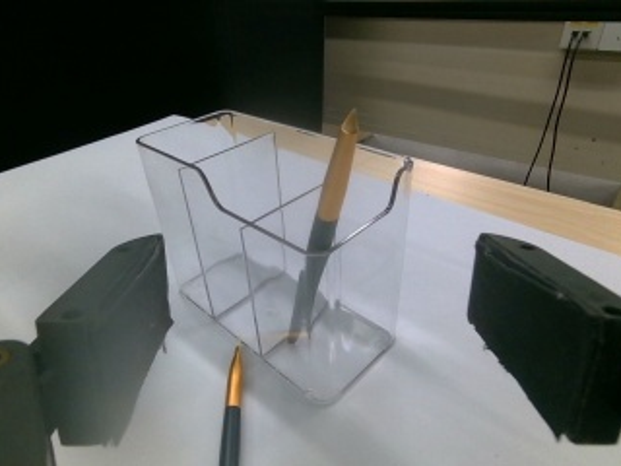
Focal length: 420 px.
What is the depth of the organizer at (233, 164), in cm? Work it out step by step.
Real size ~ 11.6 cm
Edge pixels: (254, 351), (279, 125)
Size in pixels = sqrt((279 - 254)**2 + (351 - 125)**2) = 227 px
Depth = focal length * real size / size in pixels = 420 * 11.6 / 227 = 21.5 cm
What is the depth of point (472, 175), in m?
0.407
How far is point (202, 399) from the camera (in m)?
0.197
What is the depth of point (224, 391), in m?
0.200
